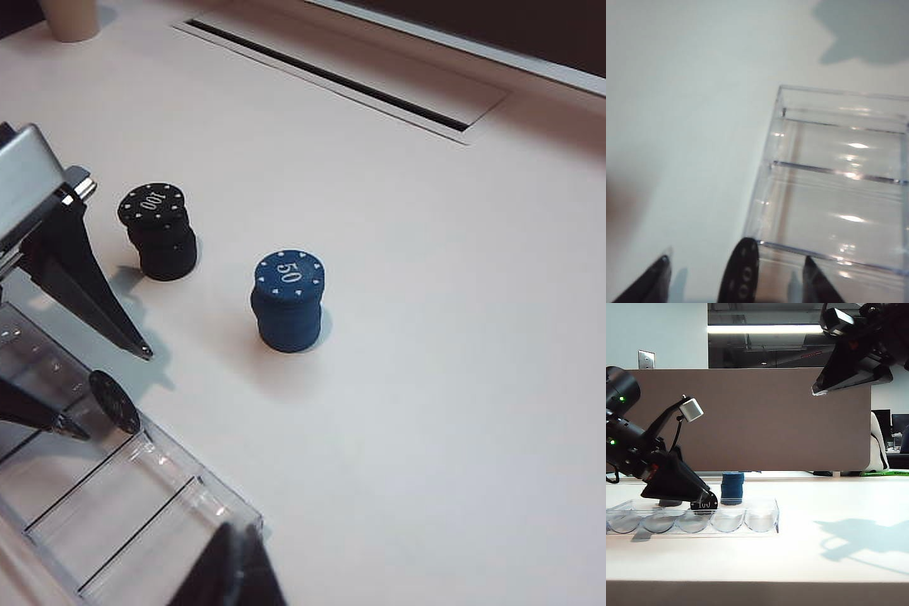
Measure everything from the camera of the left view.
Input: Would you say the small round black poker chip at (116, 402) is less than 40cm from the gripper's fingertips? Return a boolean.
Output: True
